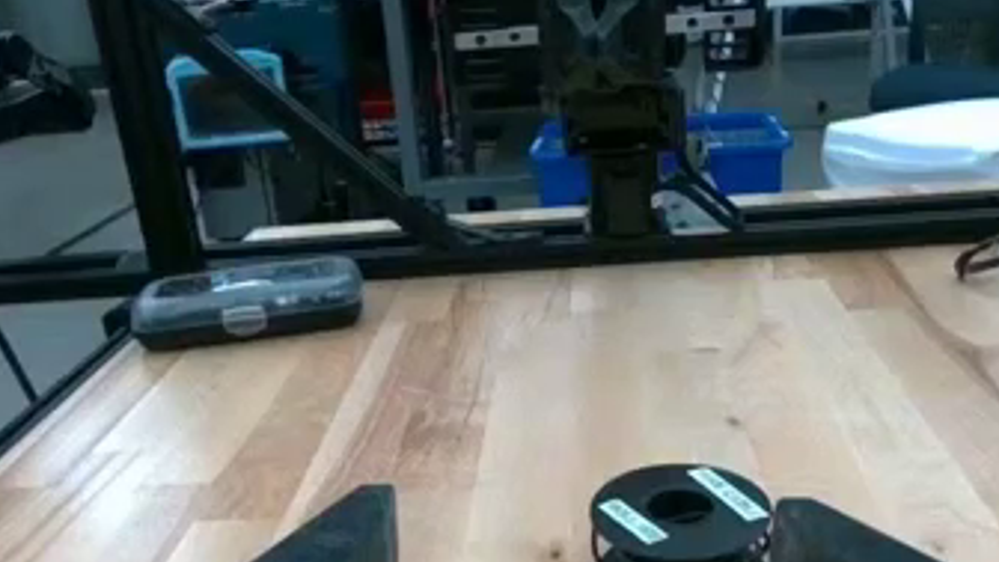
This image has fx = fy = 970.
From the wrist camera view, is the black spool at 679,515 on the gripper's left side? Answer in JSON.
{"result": false}
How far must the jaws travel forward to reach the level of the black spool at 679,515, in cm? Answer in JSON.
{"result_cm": 22.8}
